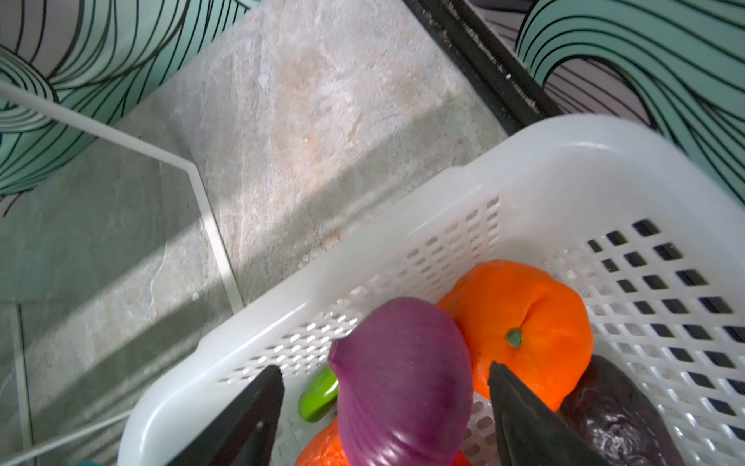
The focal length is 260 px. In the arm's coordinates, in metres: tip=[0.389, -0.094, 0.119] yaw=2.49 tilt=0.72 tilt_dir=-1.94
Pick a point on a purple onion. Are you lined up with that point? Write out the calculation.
Purple onion: pixel (402, 383)
Going straight down, the gripper lands at: (382, 375)
Gap right in the image ≈ 0.007 m
Gap up in the image ≈ -0.002 m
Image right, in the arm's axes = (cos(yaw), sin(yaw)) = (cos(2.49), sin(2.49)) = (-0.795, 0.606)
Image up, in the arm's axes = (-sin(yaw), cos(yaw)) = (-0.606, -0.795)
Move = gap right × image right + gap up × image up = 0.007 × (-0.795, 0.606) + (-0.002) × (-0.606, -0.795) = (-0.004, 0.006) m
Target = tip + move = (0.389, -0.094) + (-0.004, 0.006) = (0.385, -0.088) m
Length of the move = √((-0.004)² + 0.006²) = 0.007 m
Lined up (within 0.02 m)? 0.007 < 0.02, so yes
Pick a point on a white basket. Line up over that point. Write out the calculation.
White basket: pixel (402, 225)
Going straight down, the gripper lands at: (382, 375)
Gap right in the image ≈ 0.008 m
Gap up in the image ≈ 0.054 m
Image right, in the arm's axes = (cos(yaw), sin(yaw)) = (cos(2.49), sin(2.49)) = (-0.795, 0.606)
Image up, in the arm's axes = (-sin(yaw), cos(yaw)) = (-0.606, -0.795)
Move = gap right × image right + gap up × image up = 0.008 × (-0.795, 0.606) + 0.054 × (-0.606, -0.795) = (-0.039, -0.038) m
Target = tip + move = (0.389, -0.094) + (-0.039, -0.038) = (0.350, -0.132) m
Length of the move = √((-0.039)² + (-0.038)²) = 0.054 m
Lined up before moving (within 0.02 m)? 0.054 ≥ 0.02, so no
